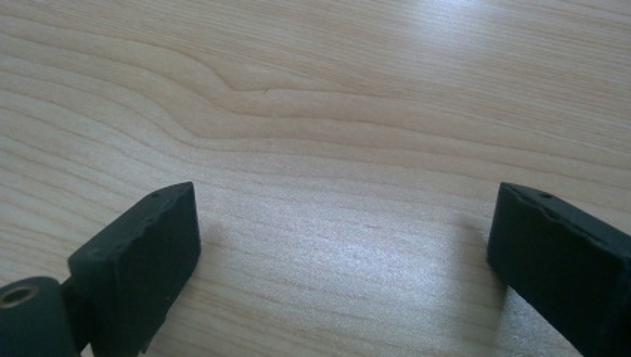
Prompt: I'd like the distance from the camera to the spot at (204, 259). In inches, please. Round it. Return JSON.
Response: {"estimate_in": 4}

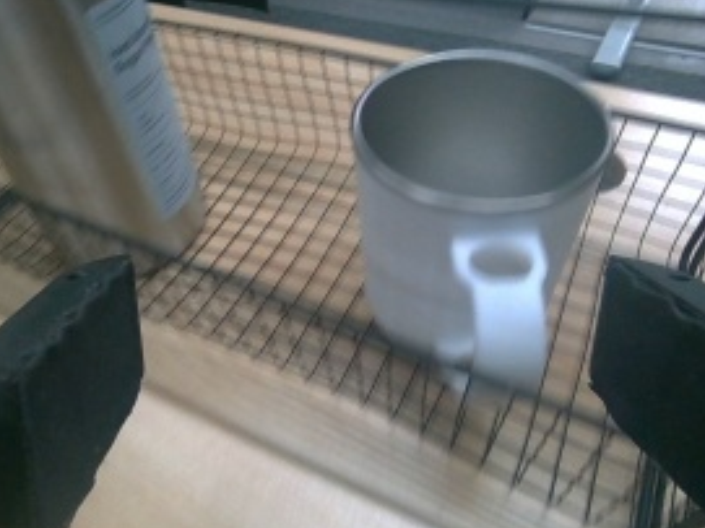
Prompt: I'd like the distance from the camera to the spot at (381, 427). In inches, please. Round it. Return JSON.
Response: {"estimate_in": 9}

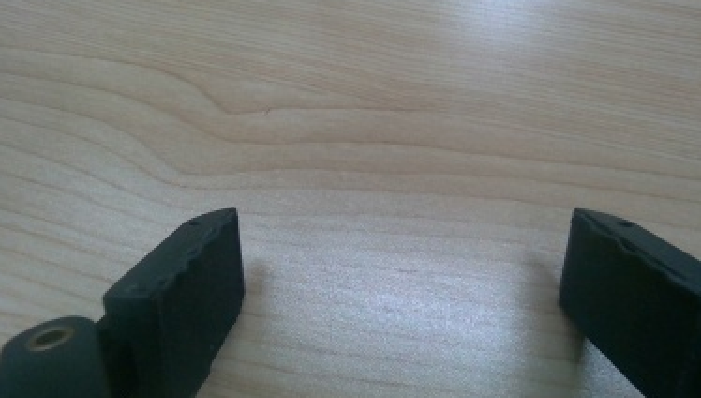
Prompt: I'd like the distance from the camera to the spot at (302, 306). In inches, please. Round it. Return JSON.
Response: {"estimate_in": 4}

